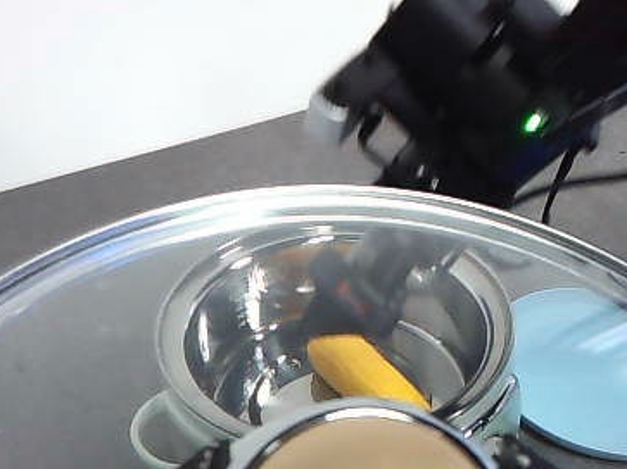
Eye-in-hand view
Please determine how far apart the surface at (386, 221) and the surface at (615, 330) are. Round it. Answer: 50 cm
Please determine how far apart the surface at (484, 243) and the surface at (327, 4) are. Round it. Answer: 79 cm
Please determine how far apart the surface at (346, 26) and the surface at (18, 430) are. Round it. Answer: 62 cm
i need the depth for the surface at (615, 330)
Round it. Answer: 66 cm
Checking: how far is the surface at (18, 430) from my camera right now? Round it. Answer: 62 cm
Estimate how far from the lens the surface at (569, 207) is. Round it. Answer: 82 cm
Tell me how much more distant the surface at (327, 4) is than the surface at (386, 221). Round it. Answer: 73 cm
